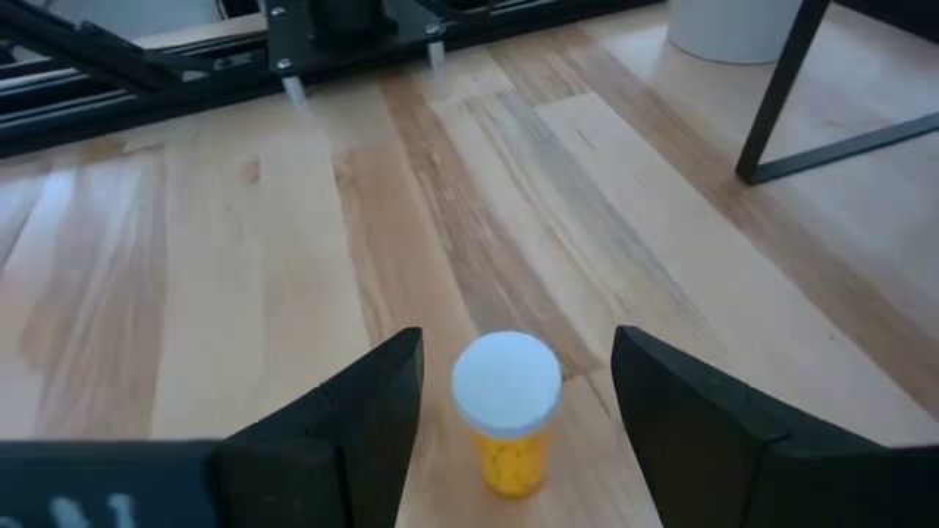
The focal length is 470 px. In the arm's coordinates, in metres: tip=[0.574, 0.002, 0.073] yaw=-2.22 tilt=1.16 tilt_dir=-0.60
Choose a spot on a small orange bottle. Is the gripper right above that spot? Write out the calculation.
Small orange bottle: at (505, 414)
Going straight down, the gripper lands at: (521, 366)
Offset right in the image ≈ -0.005 m
Offset up in the image ≈ -0.012 m
Image right, in the arm's axes = (cos(yaw), sin(yaw)) = (cos(-2.22), sin(-2.22)) = (-0.605, -0.797)
Image up, in the arm's axes = (-sin(yaw), cos(yaw)) = (0.797, -0.605)
Move = offset right × image right + offset up × image up = -0.005 × (-0.605, -0.797) + (-0.012) × (0.797, -0.605) = (-0.007, 0.011) m
New position = tip + move = (0.574, 0.002) + (-0.007, 0.011) = (0.567, 0.013) m
Distance to move = √((-0.007)² + 0.011²) = 0.013 m
Lined up (within 0.02 m)? 0.013 < 0.02, so yes
